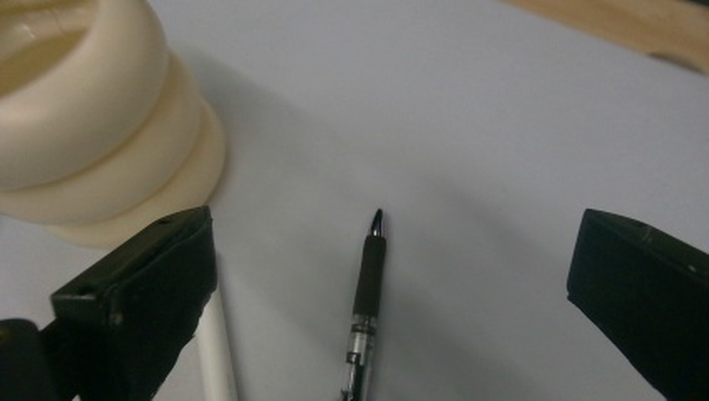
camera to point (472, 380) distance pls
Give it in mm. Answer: About 157 mm from the camera.
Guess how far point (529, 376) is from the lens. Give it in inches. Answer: 6.1 in or so.
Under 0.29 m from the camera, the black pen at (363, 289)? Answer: yes
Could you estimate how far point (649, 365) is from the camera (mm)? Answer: Around 71 mm.
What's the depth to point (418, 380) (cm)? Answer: It's about 15.8 cm away.
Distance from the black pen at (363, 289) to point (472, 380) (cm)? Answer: About 6.0 cm, straight-line.
